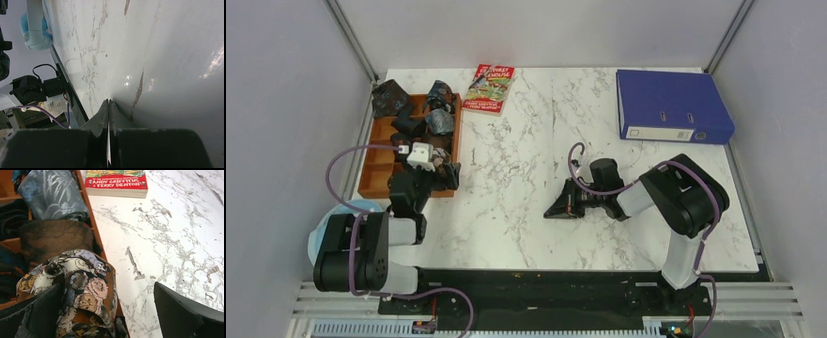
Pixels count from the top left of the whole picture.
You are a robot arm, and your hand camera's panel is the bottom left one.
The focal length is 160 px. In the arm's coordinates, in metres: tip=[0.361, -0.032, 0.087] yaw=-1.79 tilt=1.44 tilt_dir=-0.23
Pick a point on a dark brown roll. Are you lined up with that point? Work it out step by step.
Dark brown roll: pixel (55, 237)
Going straight down, the gripper lands at: (108, 287)
Error right in the image: about -0.051 m
Error up in the image: about 0.042 m
Image right, in the arm's axes = (cos(yaw), sin(yaw)) = (cos(-1.79), sin(-1.79)) = (-0.217, -0.976)
Image up, in the arm's axes = (-sin(yaw), cos(yaw)) = (0.976, -0.217)
Move = error right * image right + error up * image up = -0.051 * (-0.217, -0.976) + 0.042 * (0.976, -0.217) = (0.052, 0.041) m
New position = tip + move = (0.361, -0.032) + (0.052, 0.041) = (0.413, 0.009) m
Distance to move = sqrt(0.052^2 + 0.041^2) = 0.066 m
Lined up (within 0.02 m)? 0.066 >= 0.02, so no
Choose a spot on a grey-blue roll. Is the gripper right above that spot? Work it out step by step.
Grey-blue roll: pixel (53, 194)
Going straight down, the gripper lands at: (108, 287)
Error right in the image: about -0.063 m
Error up in the image: about 0.103 m
Image right, in the arm's axes = (cos(yaw), sin(yaw)) = (cos(-1.79), sin(-1.79)) = (-0.217, -0.976)
Image up, in the arm's axes = (-sin(yaw), cos(yaw)) = (0.976, -0.217)
Move = error right * image right + error up * image up = -0.063 * (-0.217, -0.976) + 0.103 * (0.976, -0.217) = (0.114, 0.039) m
New position = tip + move = (0.361, -0.032) + (0.114, 0.039) = (0.475, 0.007) m
Distance to move = sqrt(0.114^2 + 0.039^2) = 0.120 m
Lined up (within 0.02 m)? 0.120 >= 0.02, so no
